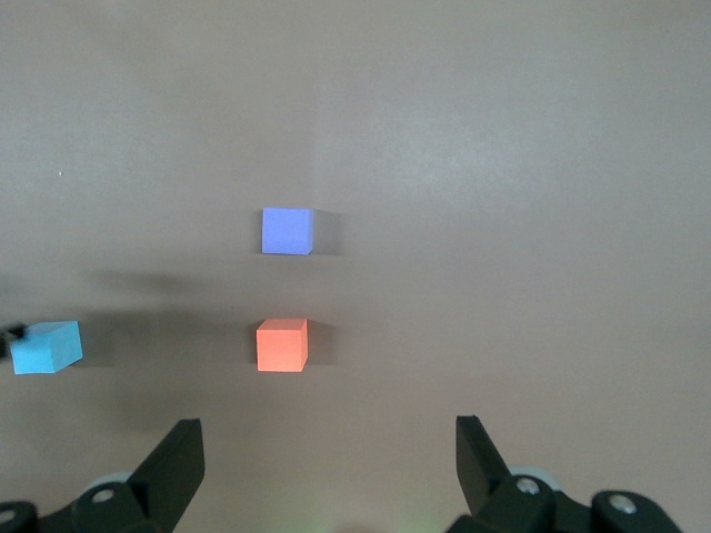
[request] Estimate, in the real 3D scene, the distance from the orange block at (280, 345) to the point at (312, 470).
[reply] Just about 240 mm.
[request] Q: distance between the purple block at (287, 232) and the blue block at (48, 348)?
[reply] Looks like 379 mm.
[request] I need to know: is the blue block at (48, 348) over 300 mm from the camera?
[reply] yep
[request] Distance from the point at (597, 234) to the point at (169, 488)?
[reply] The distance is about 635 mm.
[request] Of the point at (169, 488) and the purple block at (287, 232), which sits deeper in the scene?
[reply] The purple block at (287, 232) is further.
